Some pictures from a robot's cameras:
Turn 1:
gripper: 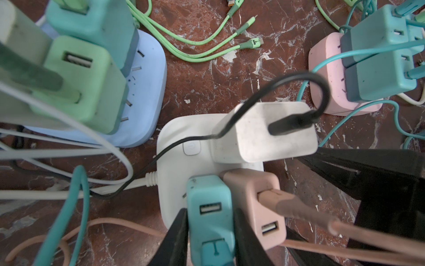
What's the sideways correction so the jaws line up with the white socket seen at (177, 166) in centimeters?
Left by 2.7 cm.
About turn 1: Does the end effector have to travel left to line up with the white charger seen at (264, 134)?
No.
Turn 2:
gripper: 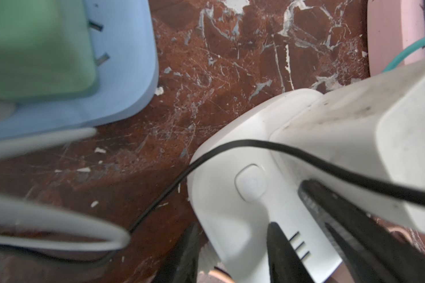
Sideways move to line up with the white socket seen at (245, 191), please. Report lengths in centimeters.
Right by 0.7 cm.
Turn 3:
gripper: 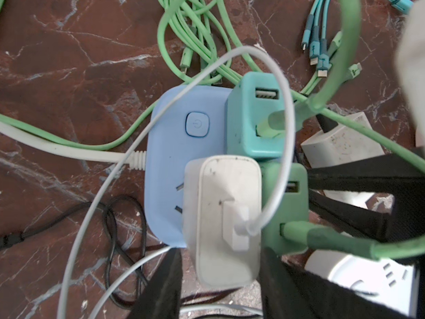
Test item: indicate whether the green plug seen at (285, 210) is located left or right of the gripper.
Right.
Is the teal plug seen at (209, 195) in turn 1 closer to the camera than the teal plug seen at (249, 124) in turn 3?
Yes.
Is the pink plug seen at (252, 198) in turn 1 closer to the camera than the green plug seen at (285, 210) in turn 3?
Yes.
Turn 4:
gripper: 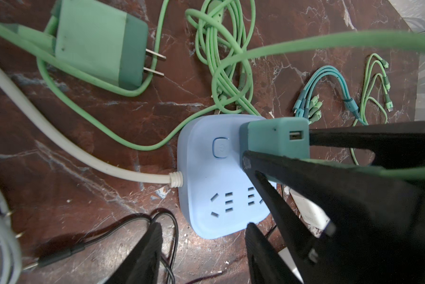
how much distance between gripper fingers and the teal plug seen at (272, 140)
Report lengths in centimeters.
~7.0 cm.
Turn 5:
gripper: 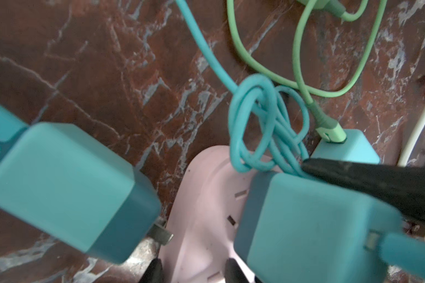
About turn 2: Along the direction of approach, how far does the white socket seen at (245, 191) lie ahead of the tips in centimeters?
~0.9 cm.
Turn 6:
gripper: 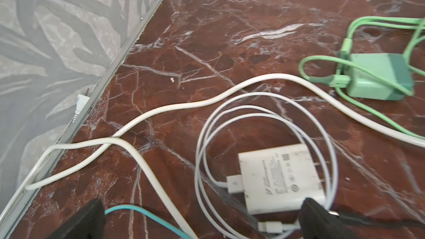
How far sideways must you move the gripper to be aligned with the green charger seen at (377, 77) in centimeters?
Right by 17.2 cm.
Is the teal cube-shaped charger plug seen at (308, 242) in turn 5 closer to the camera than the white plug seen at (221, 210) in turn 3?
Yes.
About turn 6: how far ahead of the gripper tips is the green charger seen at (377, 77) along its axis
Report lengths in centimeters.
~11.7 cm.
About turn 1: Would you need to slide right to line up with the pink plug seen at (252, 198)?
Yes.
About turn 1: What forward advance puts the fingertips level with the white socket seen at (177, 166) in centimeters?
~3.8 cm.
